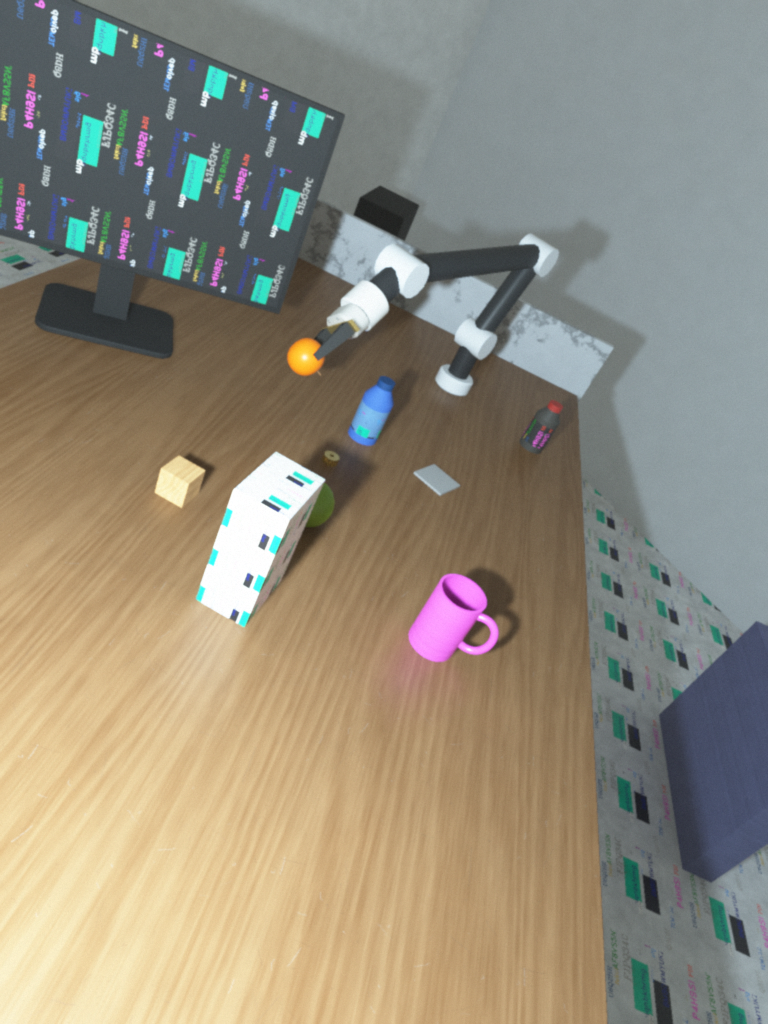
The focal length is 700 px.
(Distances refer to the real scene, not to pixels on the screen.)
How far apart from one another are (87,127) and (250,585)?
0.748 meters

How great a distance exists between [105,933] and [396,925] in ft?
0.819

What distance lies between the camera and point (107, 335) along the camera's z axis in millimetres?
1180

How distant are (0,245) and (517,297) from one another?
8.836 ft

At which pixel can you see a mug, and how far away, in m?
(450, 620), 0.867 m

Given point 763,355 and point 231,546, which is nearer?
point 231,546

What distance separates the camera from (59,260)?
10.659 feet

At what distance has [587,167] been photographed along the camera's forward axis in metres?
3.541

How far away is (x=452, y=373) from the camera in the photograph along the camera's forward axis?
5.162 ft

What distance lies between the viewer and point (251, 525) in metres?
0.750

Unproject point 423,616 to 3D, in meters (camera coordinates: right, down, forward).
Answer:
(0.051, 0.134, 0.898)

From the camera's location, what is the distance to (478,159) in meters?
4.091

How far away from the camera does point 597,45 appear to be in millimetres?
3448

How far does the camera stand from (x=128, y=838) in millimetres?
600

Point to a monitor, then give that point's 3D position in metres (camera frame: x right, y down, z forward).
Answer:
(149, 169), at (-0.363, -0.531, 1.084)

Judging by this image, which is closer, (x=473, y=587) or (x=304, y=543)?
(x=473, y=587)

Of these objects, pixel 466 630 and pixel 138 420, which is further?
pixel 138 420

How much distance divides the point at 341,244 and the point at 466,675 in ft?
4.305

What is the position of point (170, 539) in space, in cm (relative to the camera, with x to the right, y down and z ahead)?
(-27.2, 3.5, 89.0)
